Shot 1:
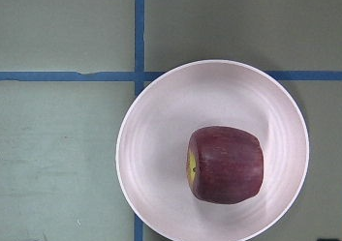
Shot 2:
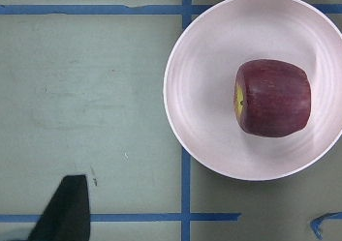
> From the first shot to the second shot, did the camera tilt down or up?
down
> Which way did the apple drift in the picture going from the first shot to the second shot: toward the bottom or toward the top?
toward the top
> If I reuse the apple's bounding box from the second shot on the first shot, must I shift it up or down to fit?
down
